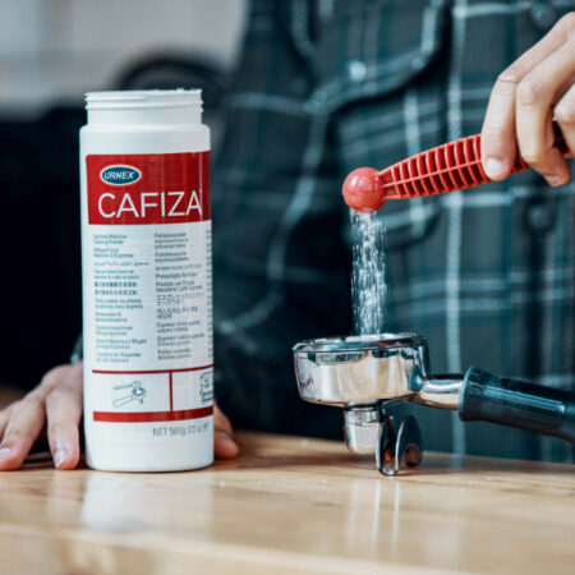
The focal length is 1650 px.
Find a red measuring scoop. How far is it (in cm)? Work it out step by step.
Pixel: (426, 175)
Edge pixels: (344, 196), (564, 142)
Size in the image = sqrt((564 - 344)**2 + (196 - 142)**2) = 227 px
True size ~ 12.0 cm
Depth = focal length * true size / size in the image = 1650 * 12.0 / 227 = 87.2 cm
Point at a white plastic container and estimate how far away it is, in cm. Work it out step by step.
Pixel: (147, 281)
Edge pixels: (145, 92), (150, 470)
Size in the image = sqrt((150 - 145)**2 + (470 - 92)**2) = 378 px
True size ~ 19.8 cm
Depth = focal length * true size / size in the image = 1650 * 19.8 / 378 = 86.4 cm
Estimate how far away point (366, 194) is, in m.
0.88
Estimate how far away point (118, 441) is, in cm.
87.3
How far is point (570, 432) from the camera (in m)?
0.85
